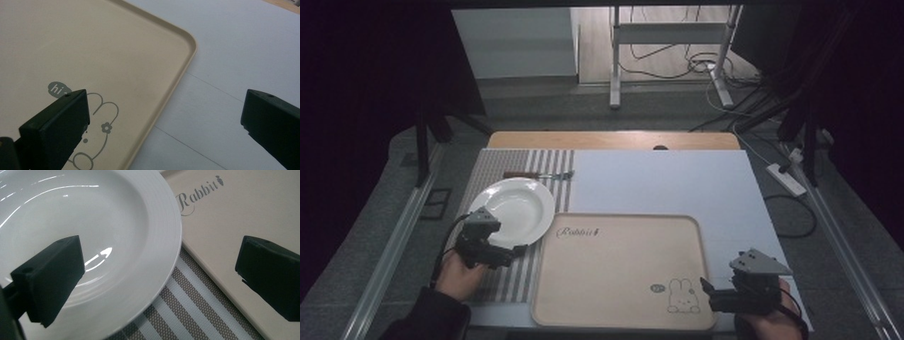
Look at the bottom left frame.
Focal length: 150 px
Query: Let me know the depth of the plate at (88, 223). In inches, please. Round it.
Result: 6 in.
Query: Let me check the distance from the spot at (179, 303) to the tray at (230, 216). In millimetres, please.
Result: Around 133 mm.
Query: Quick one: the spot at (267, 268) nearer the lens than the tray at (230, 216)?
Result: yes
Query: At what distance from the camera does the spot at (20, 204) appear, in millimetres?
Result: Around 154 mm.
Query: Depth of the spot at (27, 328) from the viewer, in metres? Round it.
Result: Roughly 0.10 m.
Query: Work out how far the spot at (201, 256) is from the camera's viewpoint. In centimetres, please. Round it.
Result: About 17 cm from the camera.
